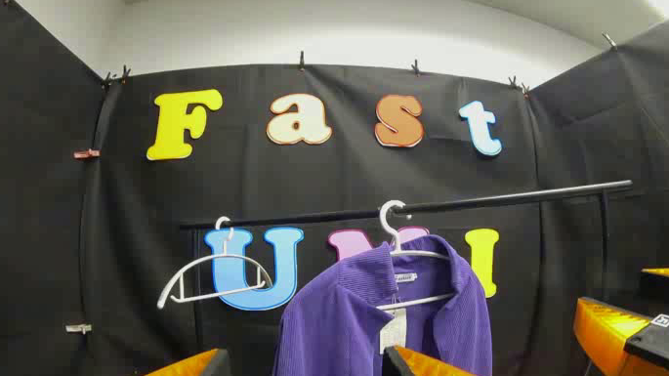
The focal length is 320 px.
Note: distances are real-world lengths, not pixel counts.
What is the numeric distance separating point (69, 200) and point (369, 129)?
1.146 meters

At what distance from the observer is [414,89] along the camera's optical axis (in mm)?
1224

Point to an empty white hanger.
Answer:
[217,280]

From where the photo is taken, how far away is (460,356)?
0.454 m

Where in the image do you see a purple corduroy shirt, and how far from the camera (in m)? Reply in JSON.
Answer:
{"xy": [354, 358], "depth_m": 0.398}

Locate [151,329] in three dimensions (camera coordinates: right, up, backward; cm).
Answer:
(-63.0, -56.0, -84.8)

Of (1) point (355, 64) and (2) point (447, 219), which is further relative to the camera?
(1) point (355, 64)

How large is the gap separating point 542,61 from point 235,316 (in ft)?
8.686

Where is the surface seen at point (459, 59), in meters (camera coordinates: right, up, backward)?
(0.763, 0.879, -1.624)

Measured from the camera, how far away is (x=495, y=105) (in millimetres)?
1240

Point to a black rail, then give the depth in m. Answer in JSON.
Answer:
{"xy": [511, 197], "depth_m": 0.417}

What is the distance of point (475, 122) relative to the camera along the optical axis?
3.924 feet

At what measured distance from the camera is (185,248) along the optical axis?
94.6 cm

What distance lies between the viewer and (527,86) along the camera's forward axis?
134.6cm

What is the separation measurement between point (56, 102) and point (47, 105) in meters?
0.052

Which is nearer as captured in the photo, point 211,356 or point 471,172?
point 211,356

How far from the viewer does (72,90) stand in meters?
0.804

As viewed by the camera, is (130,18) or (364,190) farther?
(130,18)

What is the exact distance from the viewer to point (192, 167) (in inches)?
40.10

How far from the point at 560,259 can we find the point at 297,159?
1.147 meters
